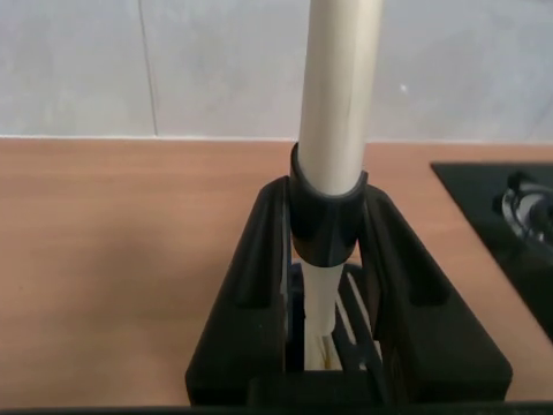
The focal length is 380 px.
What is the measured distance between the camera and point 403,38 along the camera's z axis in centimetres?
59.3

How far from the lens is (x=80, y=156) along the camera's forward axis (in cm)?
56.4

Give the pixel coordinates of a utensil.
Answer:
(336,92)

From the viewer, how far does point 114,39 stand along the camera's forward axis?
0.53 meters

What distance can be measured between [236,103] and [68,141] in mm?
265

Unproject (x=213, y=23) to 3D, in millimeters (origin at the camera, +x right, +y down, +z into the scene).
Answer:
(-89, -262, 538)

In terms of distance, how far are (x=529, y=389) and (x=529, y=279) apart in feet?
0.55

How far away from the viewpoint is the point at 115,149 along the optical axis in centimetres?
58.7

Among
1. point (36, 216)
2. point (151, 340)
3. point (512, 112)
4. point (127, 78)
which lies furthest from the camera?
point (512, 112)

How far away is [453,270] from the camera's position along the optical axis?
0.50 m

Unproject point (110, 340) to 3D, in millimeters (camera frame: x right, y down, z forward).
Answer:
(-164, 132, 374)

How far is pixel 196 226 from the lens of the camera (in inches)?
19.50

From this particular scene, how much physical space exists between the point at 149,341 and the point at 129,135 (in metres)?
0.38

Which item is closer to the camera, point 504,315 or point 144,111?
point 504,315

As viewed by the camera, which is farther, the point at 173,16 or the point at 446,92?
the point at 446,92

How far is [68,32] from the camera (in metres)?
0.52

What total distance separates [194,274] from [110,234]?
0.12 metres

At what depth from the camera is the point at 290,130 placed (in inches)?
26.73
